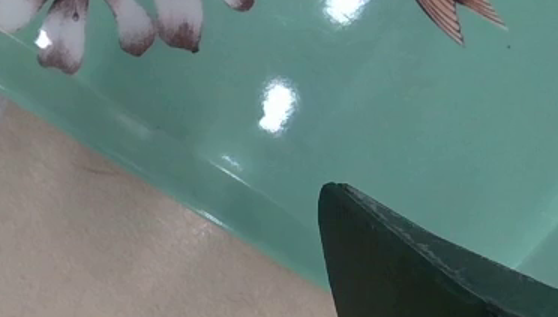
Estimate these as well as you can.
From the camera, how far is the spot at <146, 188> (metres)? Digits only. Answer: 0.209
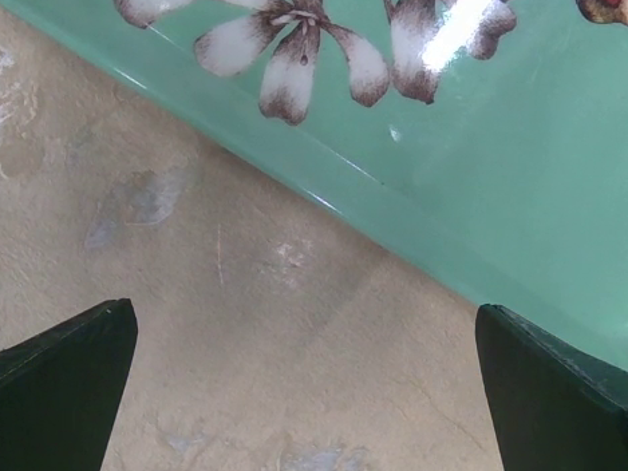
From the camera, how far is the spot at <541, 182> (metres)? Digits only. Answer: 0.178
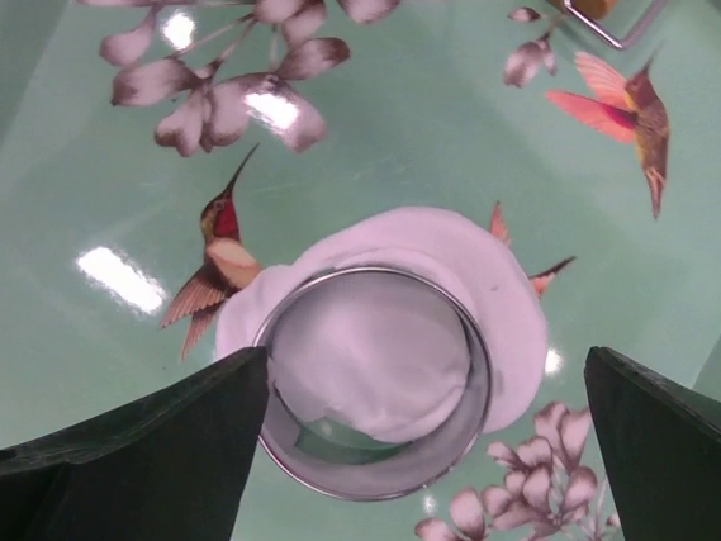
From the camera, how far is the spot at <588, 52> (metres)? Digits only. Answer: 0.205
